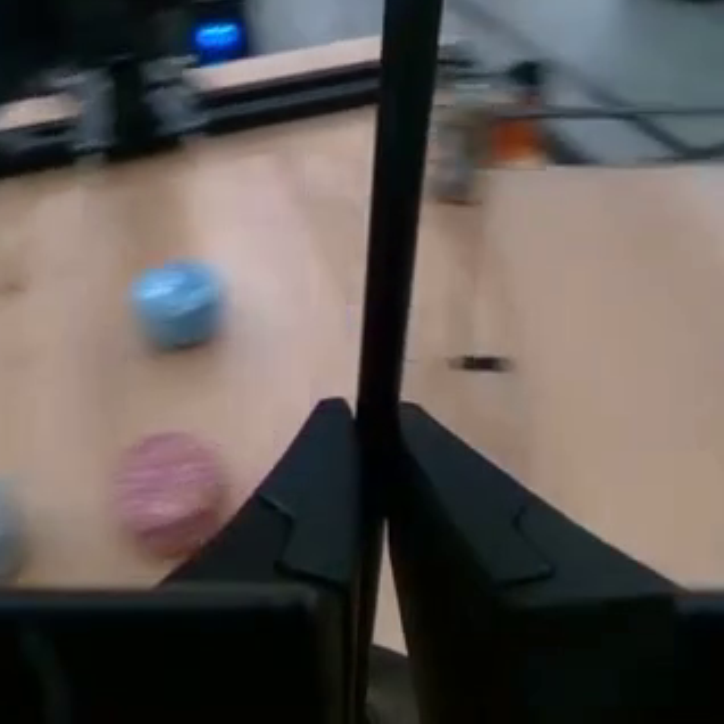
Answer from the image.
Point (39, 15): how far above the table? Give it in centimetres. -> About 13.2 cm
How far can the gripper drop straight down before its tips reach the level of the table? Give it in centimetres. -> About 12.5 cm
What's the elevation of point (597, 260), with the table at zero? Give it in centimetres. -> About 0.0 cm
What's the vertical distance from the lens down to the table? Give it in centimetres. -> About 21.0 cm
